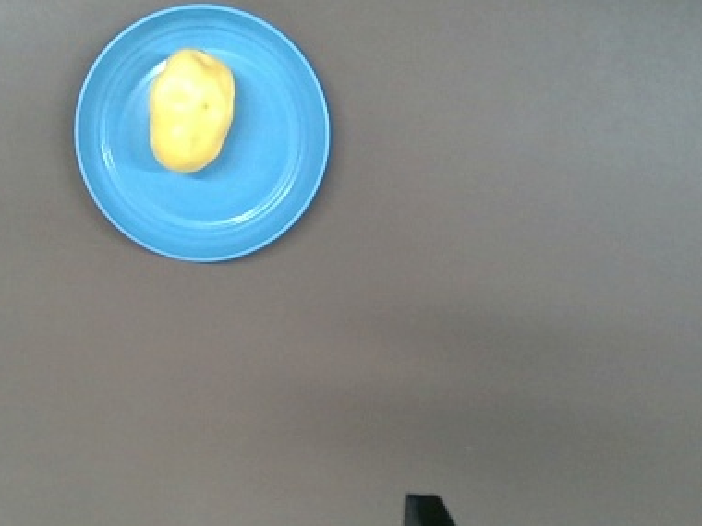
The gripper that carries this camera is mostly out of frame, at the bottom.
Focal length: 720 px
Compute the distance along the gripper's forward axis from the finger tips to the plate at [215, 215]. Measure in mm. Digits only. 437
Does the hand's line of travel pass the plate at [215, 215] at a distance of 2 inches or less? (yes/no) Yes.
